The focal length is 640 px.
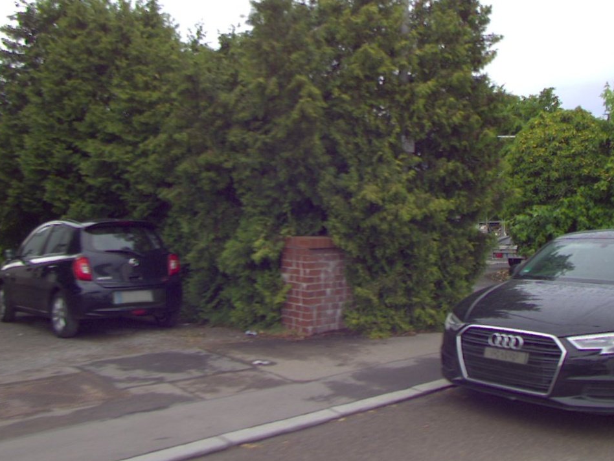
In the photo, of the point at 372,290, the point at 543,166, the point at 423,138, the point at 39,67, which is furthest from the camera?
the point at 543,166

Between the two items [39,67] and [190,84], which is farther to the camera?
[39,67]

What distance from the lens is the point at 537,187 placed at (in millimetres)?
15221

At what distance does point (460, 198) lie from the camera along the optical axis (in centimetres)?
852

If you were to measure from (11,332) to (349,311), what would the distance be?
4463 millimetres

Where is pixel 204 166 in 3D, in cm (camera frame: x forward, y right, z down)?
(884, -142, -86)

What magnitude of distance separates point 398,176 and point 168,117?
11.2ft

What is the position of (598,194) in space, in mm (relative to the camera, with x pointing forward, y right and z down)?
(14679, 6543, -786)

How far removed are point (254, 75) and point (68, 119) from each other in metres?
6.80

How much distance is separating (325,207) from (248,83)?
6.30 ft

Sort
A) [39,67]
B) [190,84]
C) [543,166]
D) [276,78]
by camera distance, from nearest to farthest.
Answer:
1. [276,78]
2. [190,84]
3. [39,67]
4. [543,166]

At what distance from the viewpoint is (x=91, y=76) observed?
41.7 ft

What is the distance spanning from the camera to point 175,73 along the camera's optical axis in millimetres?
8716

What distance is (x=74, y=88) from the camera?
12707 mm

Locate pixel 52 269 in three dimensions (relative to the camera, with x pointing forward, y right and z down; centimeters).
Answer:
(810, -324, 47)

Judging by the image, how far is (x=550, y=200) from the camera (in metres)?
15.0

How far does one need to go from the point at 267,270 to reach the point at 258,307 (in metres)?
0.48

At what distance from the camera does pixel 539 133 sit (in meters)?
15.0

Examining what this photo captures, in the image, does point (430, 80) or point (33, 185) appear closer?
point (430, 80)

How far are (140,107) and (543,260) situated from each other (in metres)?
7.56

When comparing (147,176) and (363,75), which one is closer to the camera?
(363,75)

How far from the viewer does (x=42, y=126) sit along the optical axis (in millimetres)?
12791

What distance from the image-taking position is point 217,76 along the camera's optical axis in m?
9.30
